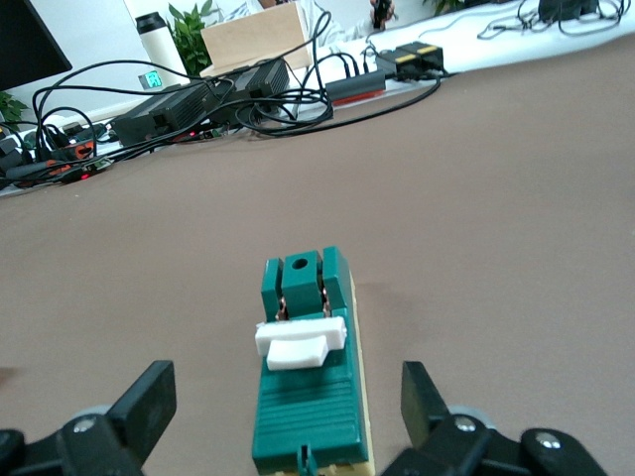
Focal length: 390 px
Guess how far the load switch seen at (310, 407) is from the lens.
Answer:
Close to 6.1 inches.
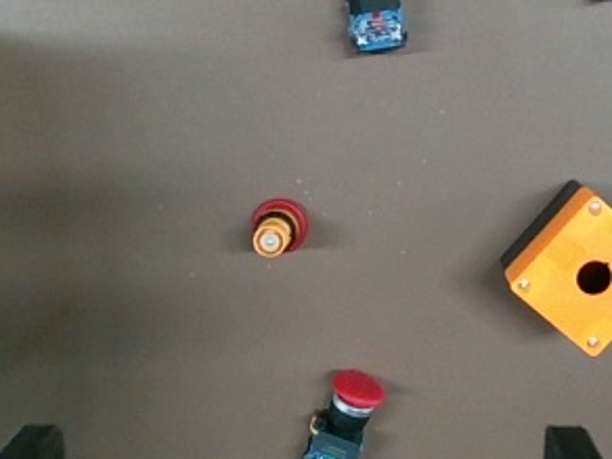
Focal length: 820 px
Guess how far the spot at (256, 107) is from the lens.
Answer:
Close to 21.5 inches.
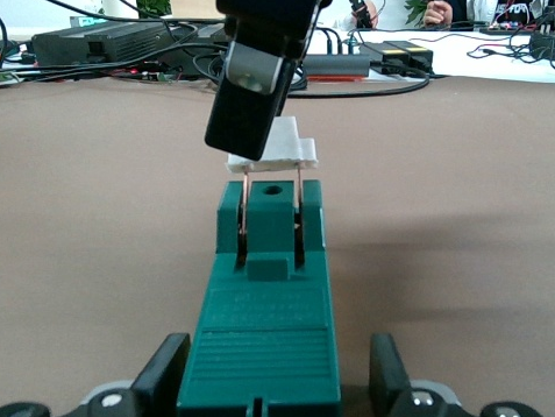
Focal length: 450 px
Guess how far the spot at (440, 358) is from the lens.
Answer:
Close to 6.5 inches.
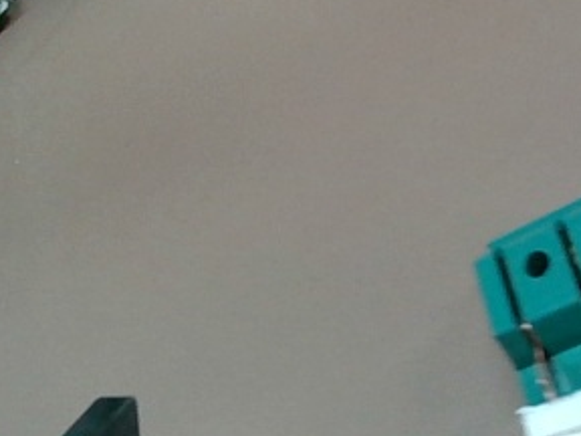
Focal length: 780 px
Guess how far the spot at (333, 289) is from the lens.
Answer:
Close to 13.5 inches.
